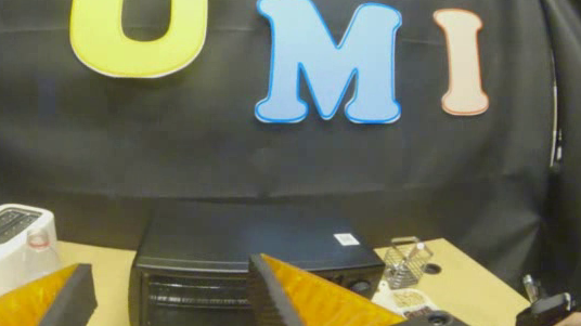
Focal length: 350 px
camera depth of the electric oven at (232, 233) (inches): 20.8
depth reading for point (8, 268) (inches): 15.1
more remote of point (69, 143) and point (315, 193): point (315, 193)
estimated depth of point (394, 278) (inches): 27.2
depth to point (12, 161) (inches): 24.6
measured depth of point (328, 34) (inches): 29.7
